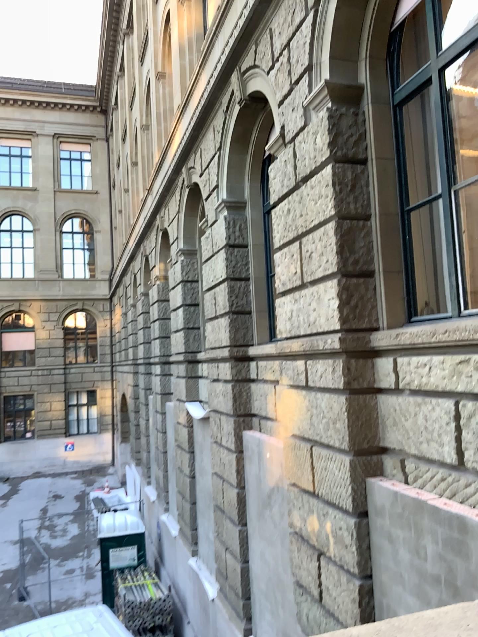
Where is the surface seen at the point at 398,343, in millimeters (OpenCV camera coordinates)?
(1285, 255, 4254)

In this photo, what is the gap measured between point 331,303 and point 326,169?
1.21 meters

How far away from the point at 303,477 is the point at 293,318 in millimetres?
1482

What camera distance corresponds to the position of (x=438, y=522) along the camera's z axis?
351 cm

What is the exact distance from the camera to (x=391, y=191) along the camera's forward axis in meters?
4.73

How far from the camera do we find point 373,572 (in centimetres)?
434

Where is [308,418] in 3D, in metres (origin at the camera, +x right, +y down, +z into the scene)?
(0.66, 0.99, 4.92)

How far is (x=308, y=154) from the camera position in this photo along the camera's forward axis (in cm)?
493

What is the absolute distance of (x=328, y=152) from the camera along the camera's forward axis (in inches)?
187

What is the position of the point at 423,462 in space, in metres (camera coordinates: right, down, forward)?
(1.37, 1.12, 3.93)

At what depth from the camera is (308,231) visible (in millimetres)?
4895

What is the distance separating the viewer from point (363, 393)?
14.9 ft

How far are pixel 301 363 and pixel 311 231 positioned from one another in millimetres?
1221

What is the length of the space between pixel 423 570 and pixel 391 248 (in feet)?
8.35

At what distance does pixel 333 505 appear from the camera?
15.6ft

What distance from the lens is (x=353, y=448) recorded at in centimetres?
456
